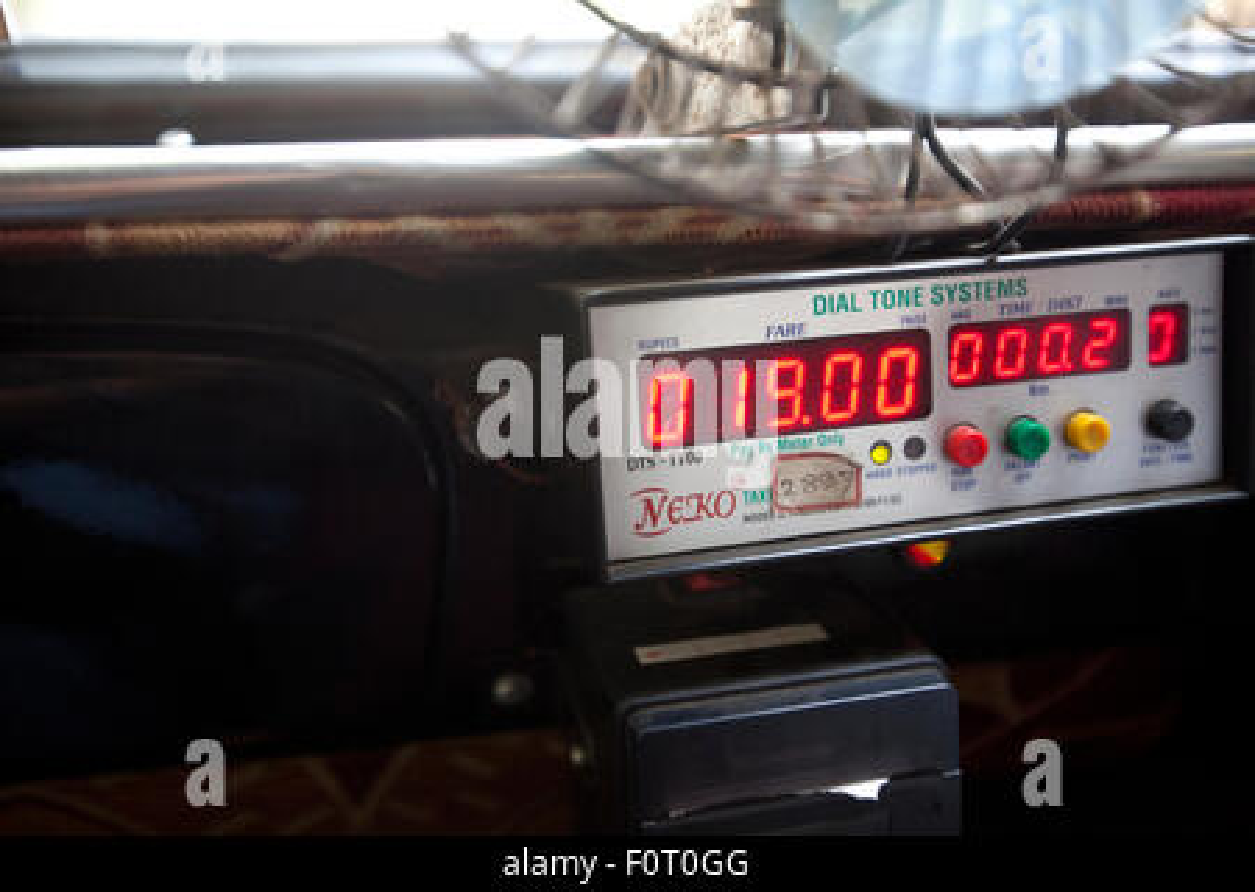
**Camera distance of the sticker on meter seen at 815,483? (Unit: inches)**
Around 14.9 inches.

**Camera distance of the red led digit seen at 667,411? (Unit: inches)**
Around 14.5 inches.

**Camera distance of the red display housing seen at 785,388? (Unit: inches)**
Around 14.7 inches.

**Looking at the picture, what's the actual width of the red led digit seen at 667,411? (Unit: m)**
roughly 0.011 metres

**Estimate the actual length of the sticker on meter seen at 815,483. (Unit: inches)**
It measures roughly 0.9 inches.

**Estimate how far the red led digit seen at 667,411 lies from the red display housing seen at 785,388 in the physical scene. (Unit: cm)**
That's roughly 3.3 centimetres.

